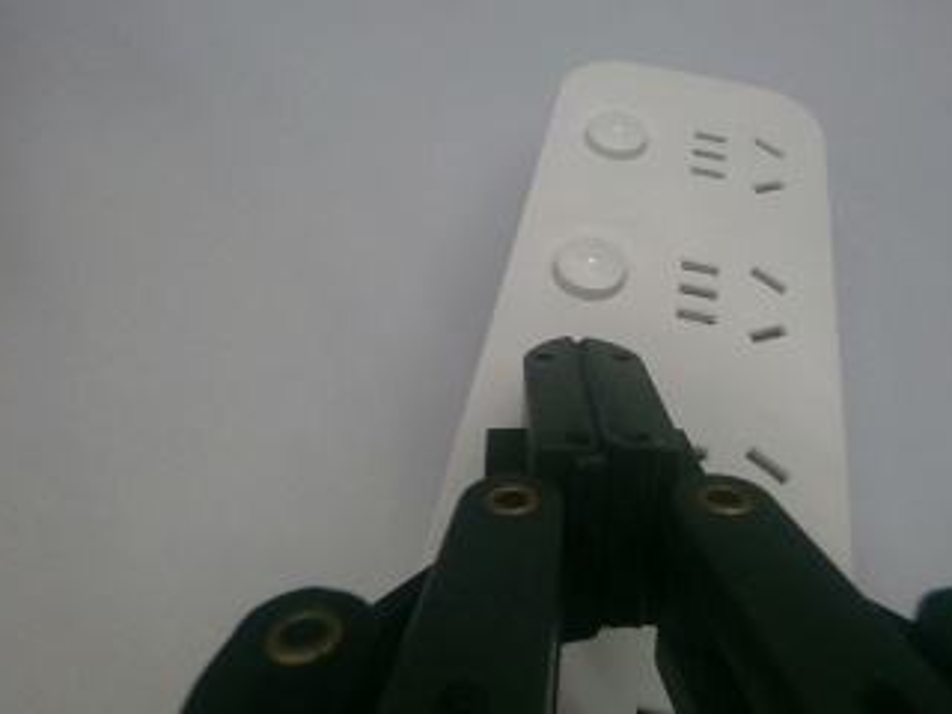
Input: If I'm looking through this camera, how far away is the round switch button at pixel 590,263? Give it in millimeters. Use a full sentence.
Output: Measured from the camera, the round switch button at pixel 590,263 is 131 millimeters away.
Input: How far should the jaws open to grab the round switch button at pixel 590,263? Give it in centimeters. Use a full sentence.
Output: To fit around the round switch button at pixel 590,263, the fingers should spread 1.4 centimeters.
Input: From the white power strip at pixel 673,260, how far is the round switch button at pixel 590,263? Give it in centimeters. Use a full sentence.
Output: The white power strip at pixel 673,260 and the round switch button at pixel 590,263 sit about 1.8 centimeters from each other.
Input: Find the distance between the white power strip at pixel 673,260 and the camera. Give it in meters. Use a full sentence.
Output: The range from the camera to the white power strip at pixel 673,260 is 0.135 meters.
